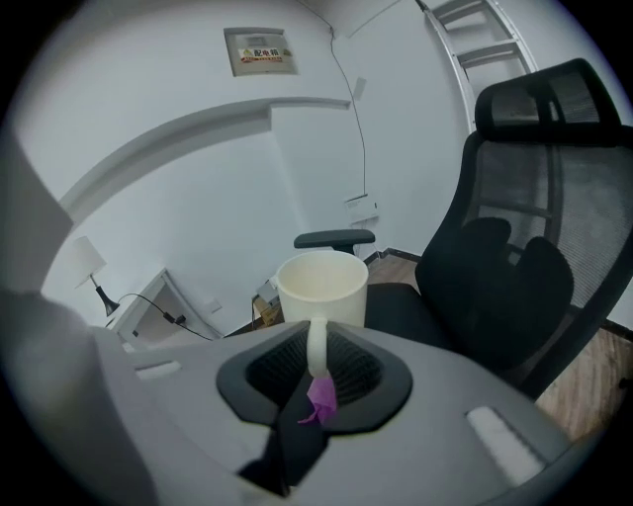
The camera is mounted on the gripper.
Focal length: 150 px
1. farther from camera: point (438, 210) than point (433, 155)? (Y/N)
Y
2. Please verify whether the lens is less than 20 cm from point (450, 258). (Y/N)
N
3. What's the depth to point (235, 330) (centimeters)? Roughly is fine.
96
4. Camera-to-point (200, 261) range (centimeters)? Roughly is fine.
76
5. How far away does point (243, 125) sit from the point where this was shot (centimeters)? Roughly is fine.
69
6. Using depth, how far is point (243, 125) from point (235, 330) (centimeters)? Roughly is fine.
141
7. Find out if point (408, 290) is farther than 30 cm from the camera
(Y/N)
Y
